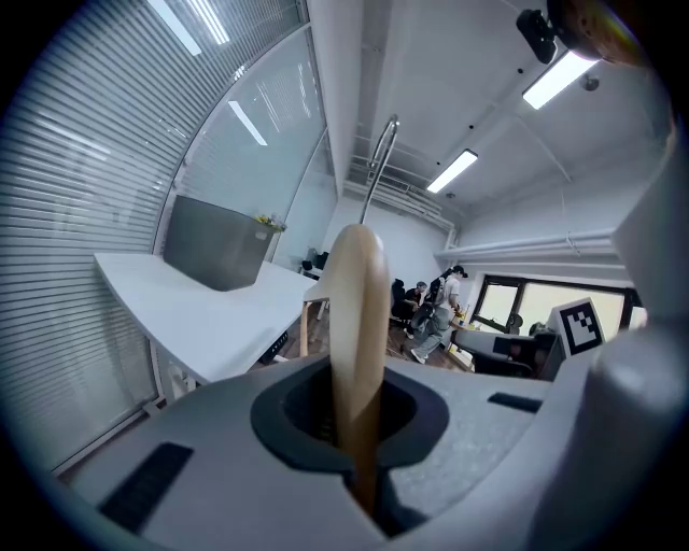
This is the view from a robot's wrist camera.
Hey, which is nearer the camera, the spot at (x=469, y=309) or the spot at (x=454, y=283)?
the spot at (x=454, y=283)
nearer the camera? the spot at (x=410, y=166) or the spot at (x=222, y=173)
the spot at (x=222, y=173)
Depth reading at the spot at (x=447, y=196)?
about 9.2 feet
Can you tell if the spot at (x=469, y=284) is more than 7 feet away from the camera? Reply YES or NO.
YES
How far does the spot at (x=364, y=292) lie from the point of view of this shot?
about 0.2 feet
